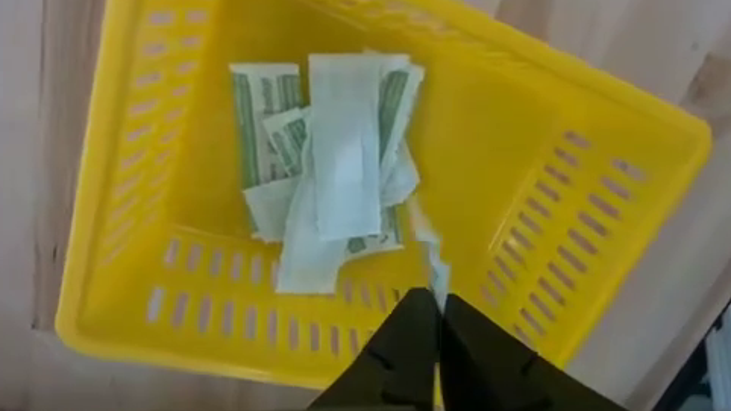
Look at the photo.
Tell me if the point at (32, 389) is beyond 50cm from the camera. No.
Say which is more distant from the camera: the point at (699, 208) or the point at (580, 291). The point at (699, 208).
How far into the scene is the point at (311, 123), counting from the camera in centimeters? 16.3cm.
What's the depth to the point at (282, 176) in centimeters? 17.2cm.
